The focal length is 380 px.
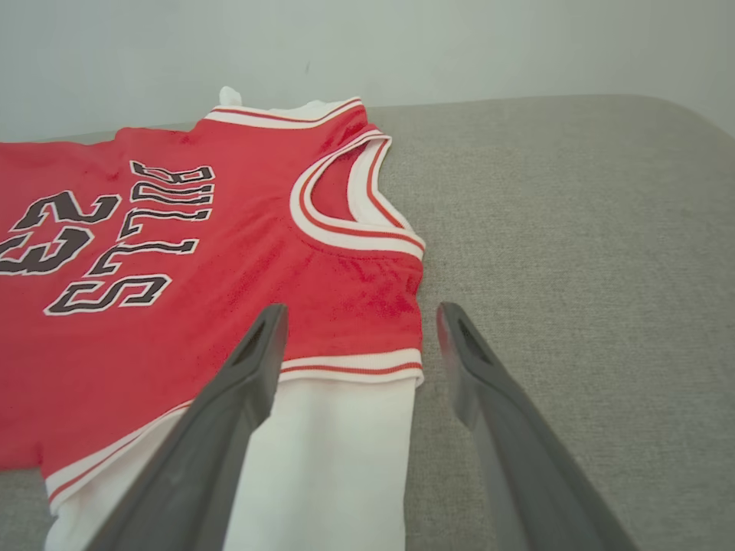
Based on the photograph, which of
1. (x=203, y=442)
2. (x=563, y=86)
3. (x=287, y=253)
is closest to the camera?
(x=203, y=442)

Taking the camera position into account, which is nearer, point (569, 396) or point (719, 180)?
point (569, 396)

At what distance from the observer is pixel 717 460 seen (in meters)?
0.137

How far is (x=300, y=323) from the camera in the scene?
0.185 m

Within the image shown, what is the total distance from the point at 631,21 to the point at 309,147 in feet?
1.567

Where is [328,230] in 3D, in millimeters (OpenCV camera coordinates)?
(-23, -26, 219)

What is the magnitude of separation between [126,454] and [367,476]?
0.332 feet

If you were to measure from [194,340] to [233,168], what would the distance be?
16.0 centimetres

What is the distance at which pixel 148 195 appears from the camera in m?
0.262

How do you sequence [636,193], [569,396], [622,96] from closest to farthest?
[569,396], [636,193], [622,96]

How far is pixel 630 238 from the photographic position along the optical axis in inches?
8.55

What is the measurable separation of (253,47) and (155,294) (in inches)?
17.60

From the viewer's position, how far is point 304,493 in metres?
0.137

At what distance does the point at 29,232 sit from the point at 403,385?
0.284 m

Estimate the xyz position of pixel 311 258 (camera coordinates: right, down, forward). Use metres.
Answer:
(-0.032, -0.010, 0.214)

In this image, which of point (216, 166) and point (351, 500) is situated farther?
point (216, 166)

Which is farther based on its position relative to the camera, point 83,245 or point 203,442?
point 83,245

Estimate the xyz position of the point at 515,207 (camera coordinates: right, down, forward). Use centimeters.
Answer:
(9.5, -4.4, 24.0)

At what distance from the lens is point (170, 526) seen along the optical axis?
0.055 m

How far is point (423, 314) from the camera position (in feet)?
0.619

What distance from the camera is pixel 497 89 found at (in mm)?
535

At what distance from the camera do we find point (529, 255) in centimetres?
21.1

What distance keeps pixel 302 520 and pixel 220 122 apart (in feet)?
1.063
